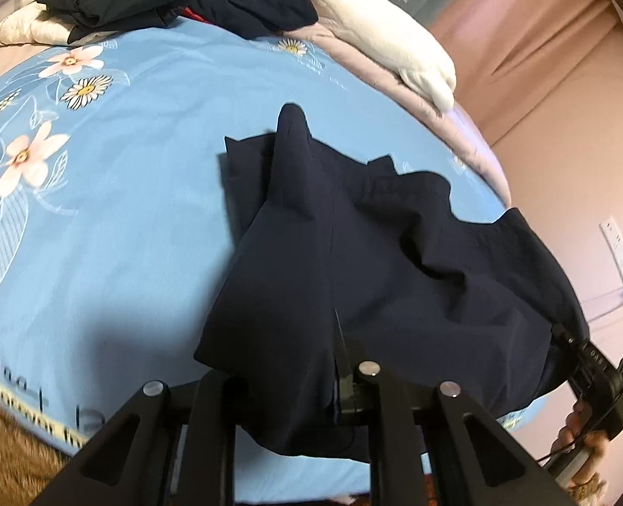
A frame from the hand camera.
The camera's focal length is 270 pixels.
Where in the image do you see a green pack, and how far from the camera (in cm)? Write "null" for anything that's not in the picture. null
Which has more distance from the camera: pixel (79, 235) or pixel (308, 113)? Tell me briefly. Pixel (308, 113), by depth.
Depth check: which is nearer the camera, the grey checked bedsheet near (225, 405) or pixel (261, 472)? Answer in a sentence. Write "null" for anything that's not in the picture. null
Point to a blue flowered bedsheet, then give the depth in cm. Write "null" for anything that's not in the picture. (131, 183), 16.2 centimetres
Which is further into the scene, pixel (253, 121) or pixel (310, 421)? Answer in a sentence. Pixel (253, 121) is farther.
Point to a white pillow, then give the depth in cm. Write "null" for anything that's not in the picture. (390, 46), 52.4 centimetres
